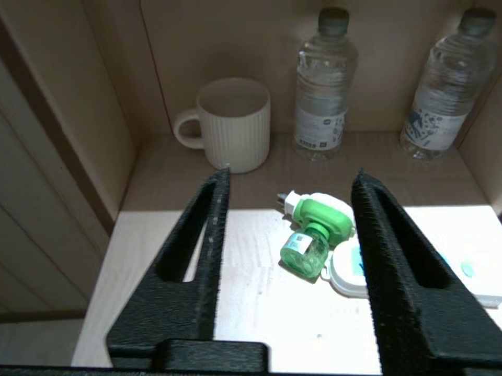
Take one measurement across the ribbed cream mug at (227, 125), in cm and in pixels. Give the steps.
Real size ≈ 12.0 cm
Edges: (173, 125), (270, 125)
Size in pixels = 270 - 173 = 97 px
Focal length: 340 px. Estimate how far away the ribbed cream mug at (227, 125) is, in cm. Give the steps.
Distance = focal length × real size / size in pixels = 340 × 12.0 / 97 = 42.1 cm
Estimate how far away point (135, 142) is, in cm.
47.2
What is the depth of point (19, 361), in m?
1.016
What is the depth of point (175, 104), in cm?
47.0
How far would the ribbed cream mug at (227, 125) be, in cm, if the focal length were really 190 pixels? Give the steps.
Distance = focal length × real size / size in pixels = 190 × 12.0 / 97 = 23.5 cm
